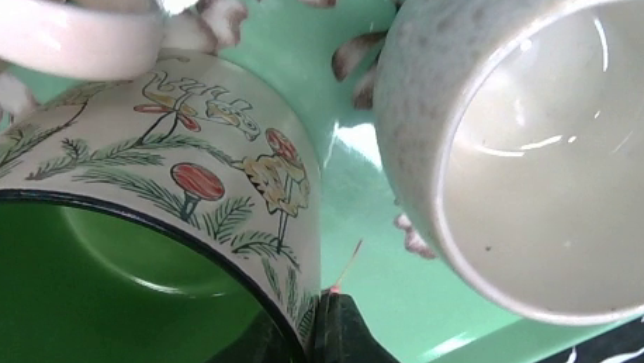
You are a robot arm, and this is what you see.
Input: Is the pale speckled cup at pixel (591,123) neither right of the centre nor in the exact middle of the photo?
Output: no
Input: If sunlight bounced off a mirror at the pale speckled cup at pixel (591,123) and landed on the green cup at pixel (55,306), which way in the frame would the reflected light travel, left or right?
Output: left
